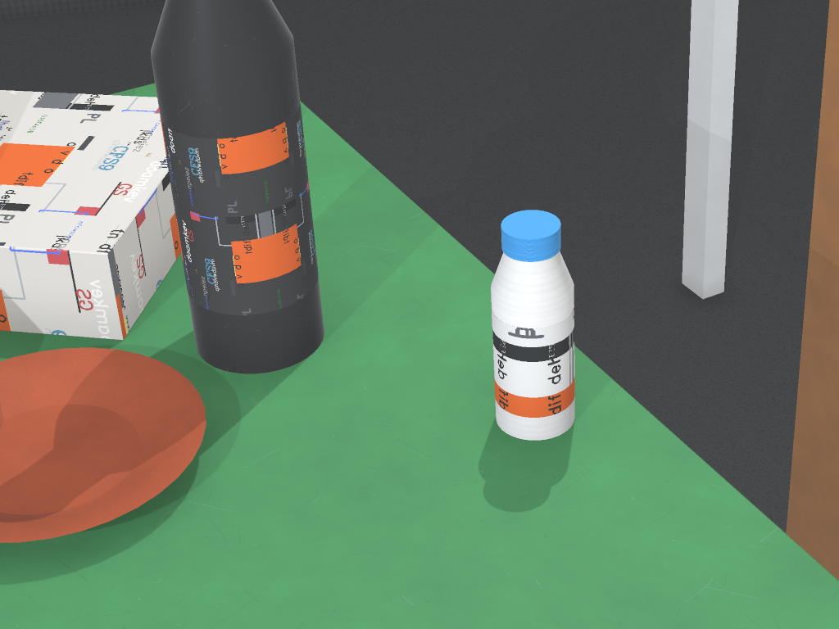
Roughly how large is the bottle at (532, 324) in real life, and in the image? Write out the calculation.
True size ~ 12.5 cm
Edges: (529, 210), (537, 440)
Size in pixels = sqrt((537 - 529)**2 + (440 - 210)**2) = 230 px
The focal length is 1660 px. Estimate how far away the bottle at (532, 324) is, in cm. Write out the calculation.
Distance from the camera = focal length * true size / size in pixels = 1660 * 12.5 / 230 = 90.2 cm
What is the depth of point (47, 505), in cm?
85.0
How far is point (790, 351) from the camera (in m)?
2.504
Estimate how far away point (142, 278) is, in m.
1.008
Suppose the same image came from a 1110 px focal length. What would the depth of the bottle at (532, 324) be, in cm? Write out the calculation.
Distance from the camera = focal length * true size / size in pixels = 1110 * 12.5 / 230 = 60.3 cm
